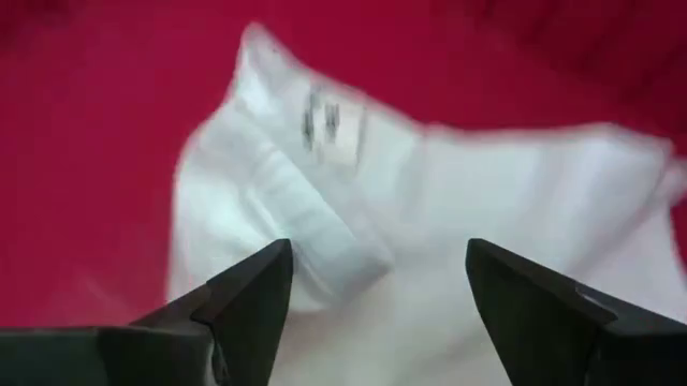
Lining my fingers up with the tag takes a sideways move of 1.7 centimeters to the left.
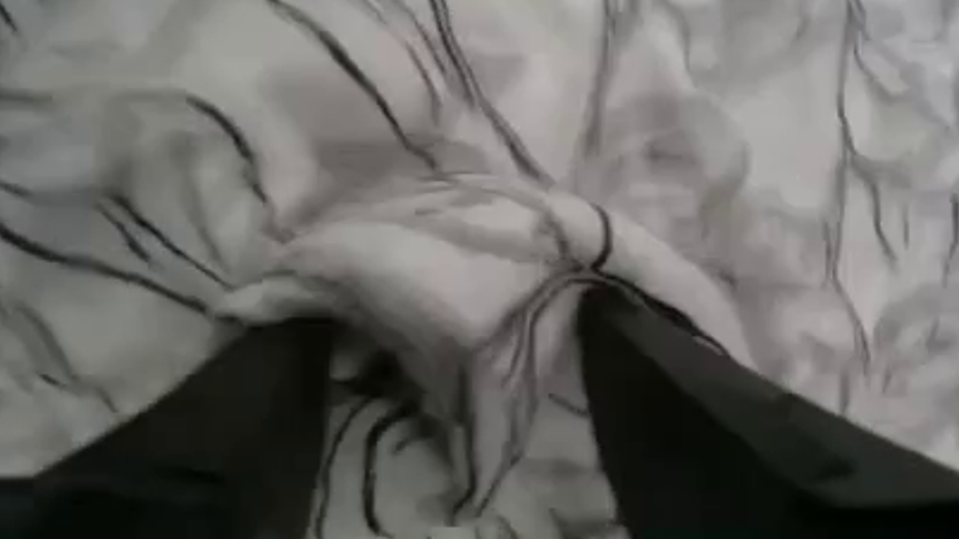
Lining my fingers up with the small whitish cloth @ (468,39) takes a sideways move of 0.8 centimeters to the right.
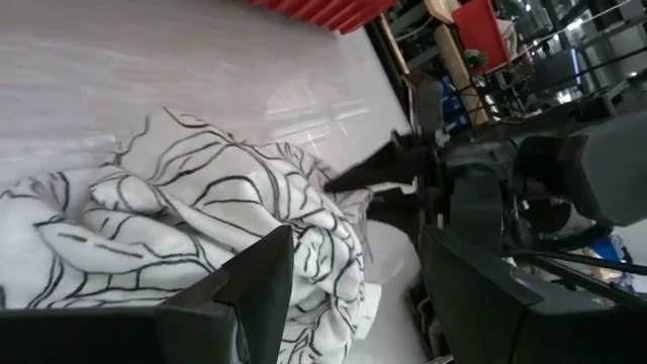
Lining my fingers up with the cloth @ (119,231) takes a sideways move of 10.5 centimeters to the left.
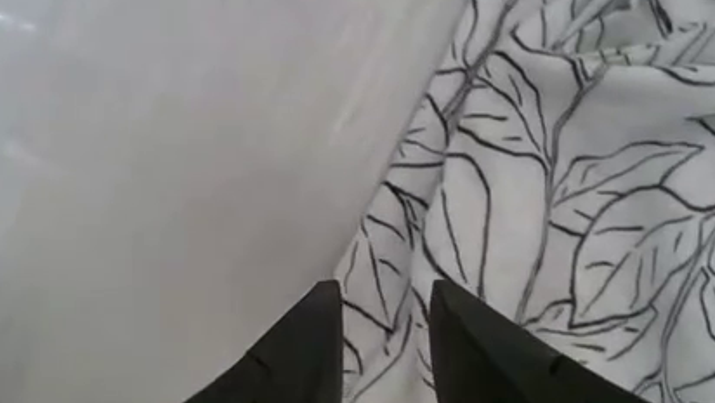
Lining my fingers up with the cloth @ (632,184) takes a sideways move of 9.3 centimeters to the right.
